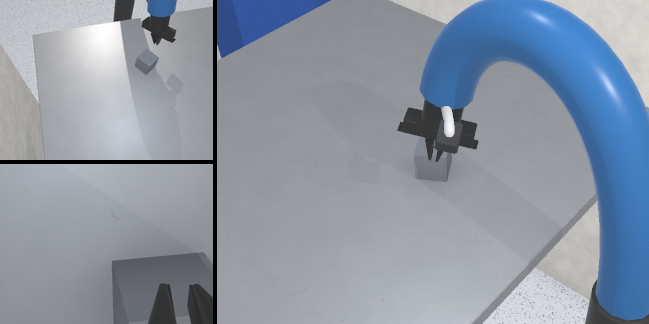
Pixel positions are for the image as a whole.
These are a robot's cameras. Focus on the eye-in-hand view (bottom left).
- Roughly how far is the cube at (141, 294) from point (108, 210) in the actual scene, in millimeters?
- Approx. 47 mm
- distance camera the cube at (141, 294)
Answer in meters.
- Approx. 0.186 m
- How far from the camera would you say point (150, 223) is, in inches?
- Approx. 8.2 in
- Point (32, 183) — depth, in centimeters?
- Approx. 18.9 cm
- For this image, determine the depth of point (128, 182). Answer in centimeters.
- Approx. 19.5 cm
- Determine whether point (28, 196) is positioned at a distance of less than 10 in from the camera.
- Yes
